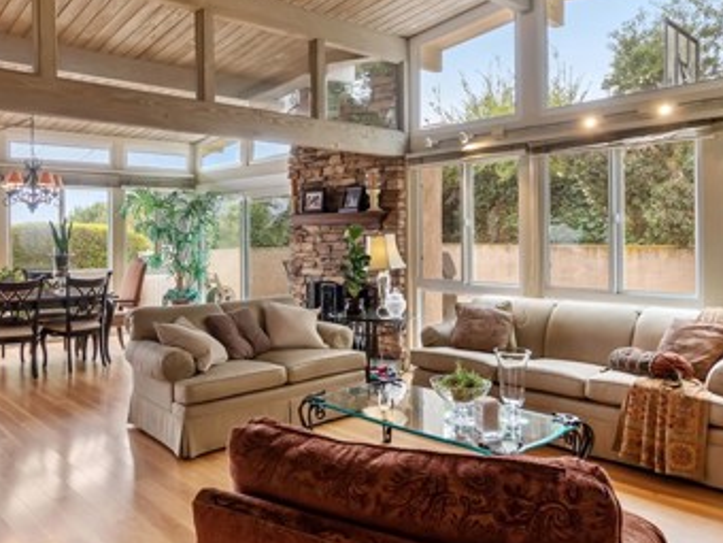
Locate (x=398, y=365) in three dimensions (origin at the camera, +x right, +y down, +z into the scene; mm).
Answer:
(336, 932, 6112)

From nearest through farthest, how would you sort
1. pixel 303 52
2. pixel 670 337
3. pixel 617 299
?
pixel 670 337
pixel 617 299
pixel 303 52

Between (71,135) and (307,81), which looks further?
(71,135)

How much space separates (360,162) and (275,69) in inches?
54.1

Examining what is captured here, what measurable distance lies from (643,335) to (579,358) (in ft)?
1.47

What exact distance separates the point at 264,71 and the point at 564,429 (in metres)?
4.88

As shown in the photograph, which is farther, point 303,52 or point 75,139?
point 75,139

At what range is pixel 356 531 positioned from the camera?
118cm

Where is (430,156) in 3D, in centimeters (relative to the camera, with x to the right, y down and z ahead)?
(64, -113, 588)

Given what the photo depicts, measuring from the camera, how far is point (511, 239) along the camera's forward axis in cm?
554

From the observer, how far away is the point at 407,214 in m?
6.12

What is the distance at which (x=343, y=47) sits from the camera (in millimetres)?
5660

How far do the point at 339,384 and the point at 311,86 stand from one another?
2676 millimetres

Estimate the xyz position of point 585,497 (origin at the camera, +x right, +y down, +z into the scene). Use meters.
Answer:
(0.38, 0.39, 1.11)

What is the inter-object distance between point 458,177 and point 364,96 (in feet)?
4.33

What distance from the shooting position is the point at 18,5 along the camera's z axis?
4.36 metres

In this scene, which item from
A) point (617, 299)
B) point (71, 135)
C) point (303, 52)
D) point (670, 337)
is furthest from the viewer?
point (71, 135)

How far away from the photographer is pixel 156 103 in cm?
407

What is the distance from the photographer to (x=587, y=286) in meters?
5.09

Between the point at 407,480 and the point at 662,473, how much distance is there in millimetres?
2892

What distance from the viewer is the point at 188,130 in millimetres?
4284

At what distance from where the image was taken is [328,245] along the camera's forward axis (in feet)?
21.4

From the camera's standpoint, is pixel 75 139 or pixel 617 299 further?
pixel 75 139
